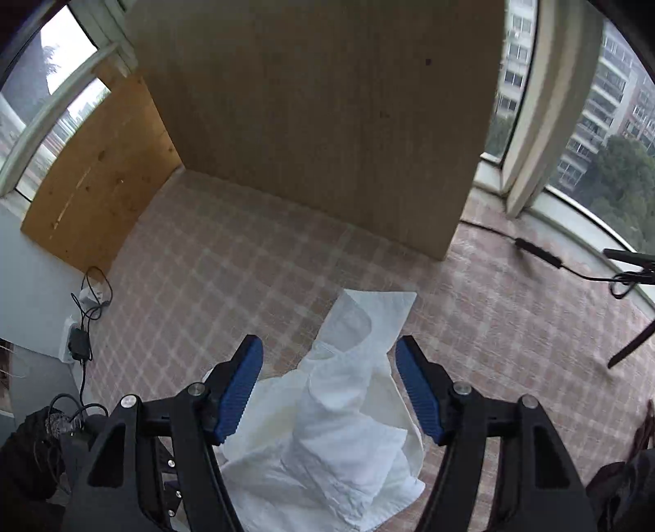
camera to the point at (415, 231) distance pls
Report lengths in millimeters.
261 mm
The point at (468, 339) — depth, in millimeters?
235 mm
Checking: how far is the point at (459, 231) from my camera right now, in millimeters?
280 mm
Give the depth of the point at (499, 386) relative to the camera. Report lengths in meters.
0.206 m
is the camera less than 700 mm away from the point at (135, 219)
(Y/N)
Y
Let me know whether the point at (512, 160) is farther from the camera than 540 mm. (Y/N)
N
